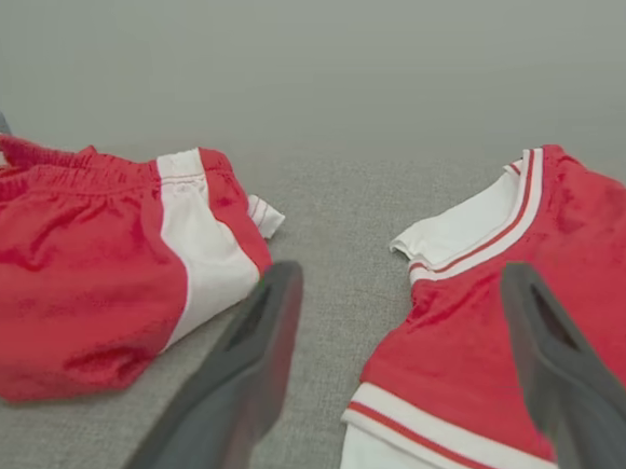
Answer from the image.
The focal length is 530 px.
What is the true 3D distance from point (209, 31) to point (36, 318)? Answer in a sentence.
Answer: My estimate is 58.7 centimetres.
i need the depth for point (209, 31)
Answer in a sentence.
Answer: The camera is 73.5 centimetres from point (209, 31).
Say the depth of point (610, 446). Tell me briefly.
Answer: Roughly 6.1 centimetres.
So which is further, point (446, 134) or point (36, 318)? Answer in a sentence.
Answer: Point (446, 134) is deeper.
Please tell me the depth of point (345, 225) as seen from the camera. Tell me briefly.
Answer: Roughly 32.1 centimetres.
Is point (511, 58) or is point (181, 46) the farther one from the camera? Tell me briefly.
Answer: Farther: point (181, 46)
